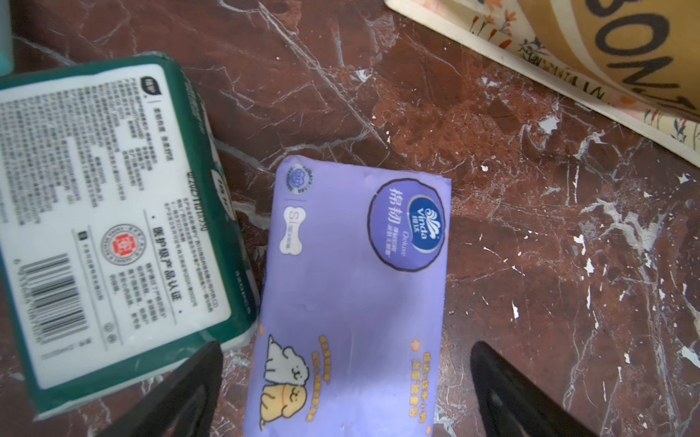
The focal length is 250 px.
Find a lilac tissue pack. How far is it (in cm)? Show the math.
Pixel: (343, 375)
Edges: (263, 295), (442, 318)
Apparent size = √((442 - 263)² + (318 - 295)²) = 180 px
True size ≈ 9.2 cm
Distance = focal length × true size / apparent size = 250 × 9.2 / 180 = 12.8 cm
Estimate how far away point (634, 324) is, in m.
0.220
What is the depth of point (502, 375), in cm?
7.6
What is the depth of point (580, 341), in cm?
21.0
